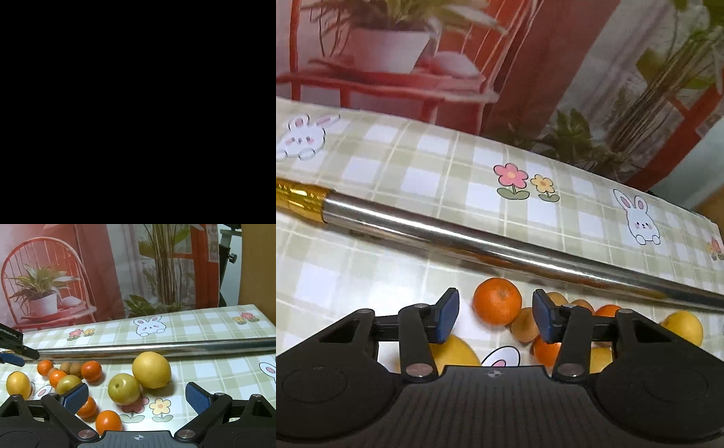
Prompt: closest to cam between the point at (14, 400) and the point at (128, 349)?
Response: point at (14, 400)

Prompt: What's the camera-distance offset of the point at (66, 271) beyond the point at (204, 316) in centimeters?
Response: 15.5

Prompt: What depth would a depth sensor at the camera report for the steel pole at (167, 348) in centimeters?
Response: 30.5

